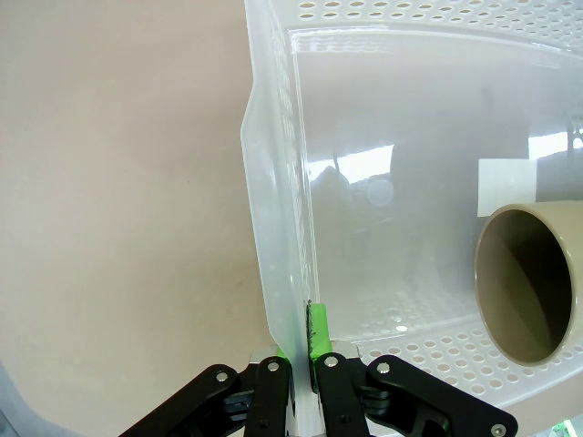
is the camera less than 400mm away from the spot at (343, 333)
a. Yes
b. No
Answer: a.
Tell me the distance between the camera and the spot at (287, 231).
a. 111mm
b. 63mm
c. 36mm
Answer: a.
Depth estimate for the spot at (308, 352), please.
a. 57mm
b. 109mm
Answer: b.
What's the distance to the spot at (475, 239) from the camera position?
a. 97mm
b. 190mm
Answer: b.
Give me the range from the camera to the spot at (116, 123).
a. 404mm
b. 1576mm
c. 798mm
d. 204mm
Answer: d.
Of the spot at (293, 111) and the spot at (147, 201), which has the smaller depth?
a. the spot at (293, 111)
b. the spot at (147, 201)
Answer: a.
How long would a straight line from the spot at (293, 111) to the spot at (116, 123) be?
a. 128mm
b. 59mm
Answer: a.
